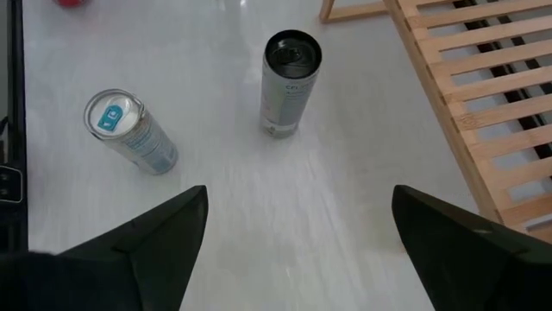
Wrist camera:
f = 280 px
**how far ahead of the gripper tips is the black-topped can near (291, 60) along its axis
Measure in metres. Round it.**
0.19 metres

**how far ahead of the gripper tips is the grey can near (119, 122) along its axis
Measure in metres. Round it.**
0.16 metres

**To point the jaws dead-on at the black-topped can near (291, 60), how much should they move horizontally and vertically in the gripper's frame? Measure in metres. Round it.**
right 0.01 metres, up 0.05 metres

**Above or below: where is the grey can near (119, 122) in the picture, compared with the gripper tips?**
above

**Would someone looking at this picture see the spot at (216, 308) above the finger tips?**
no

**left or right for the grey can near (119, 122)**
left

